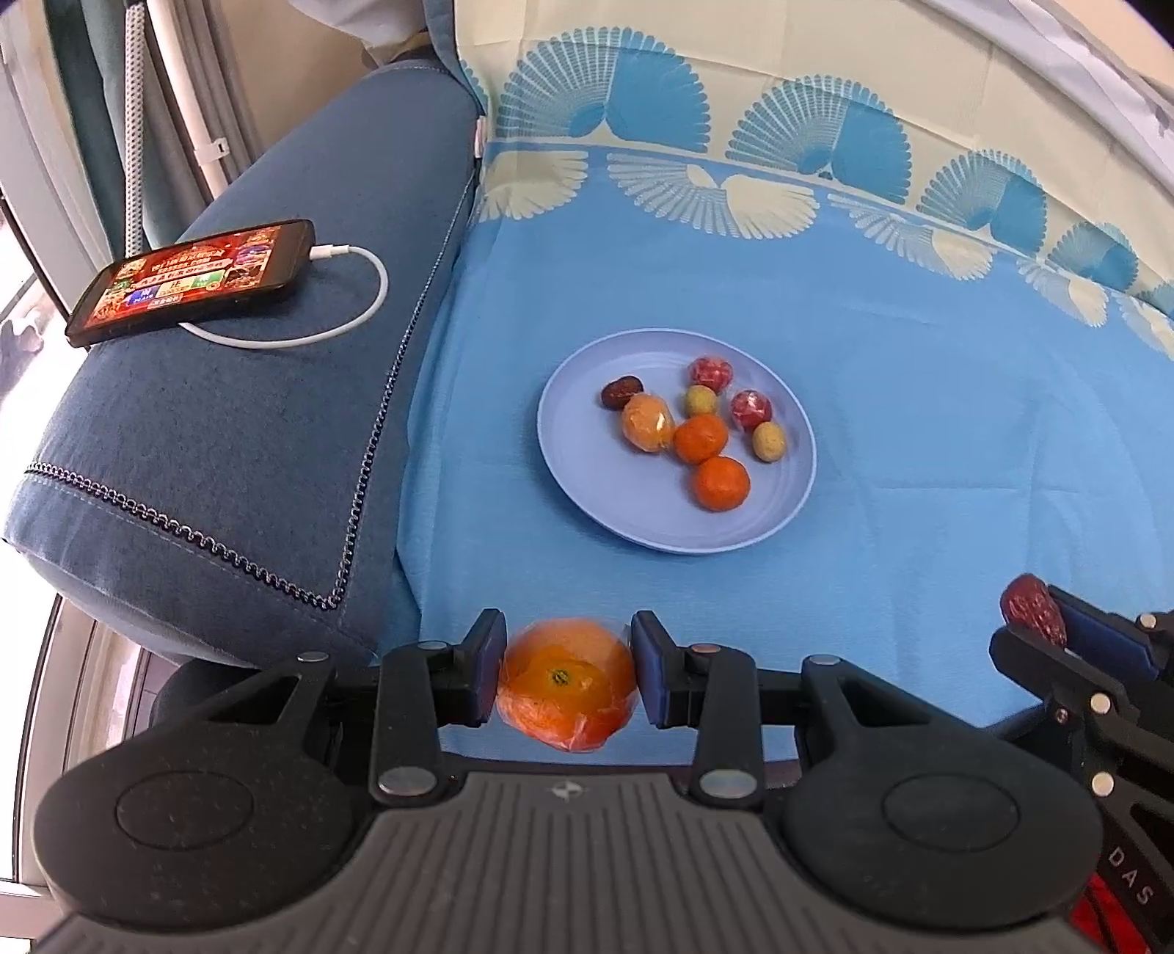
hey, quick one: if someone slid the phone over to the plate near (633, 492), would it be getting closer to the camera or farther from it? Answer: farther
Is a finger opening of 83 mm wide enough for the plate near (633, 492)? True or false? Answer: false
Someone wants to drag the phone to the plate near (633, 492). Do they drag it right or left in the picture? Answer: right
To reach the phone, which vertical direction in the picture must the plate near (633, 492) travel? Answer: up
